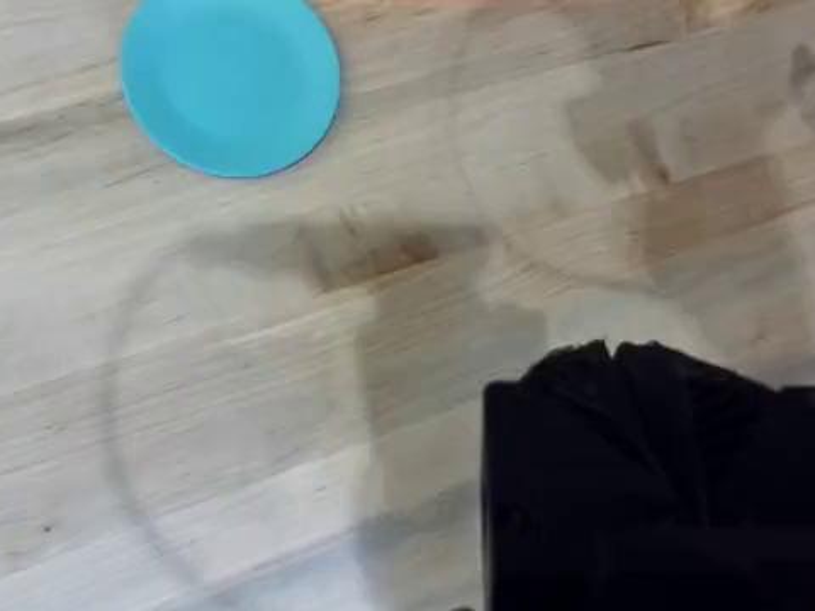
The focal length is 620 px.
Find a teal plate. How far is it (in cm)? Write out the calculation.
Location: (231, 84)
Edges: (123, 89), (338, 89)
Size in the image = 338 − 123 = 215 px
Real size ≈ 11.3 cm
Distance from the camera = focal length × real size / size in the image = 620 × 11.3 / 215 = 32.6 cm
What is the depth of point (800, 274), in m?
0.433
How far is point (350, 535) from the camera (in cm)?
36.9
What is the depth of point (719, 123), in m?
0.417
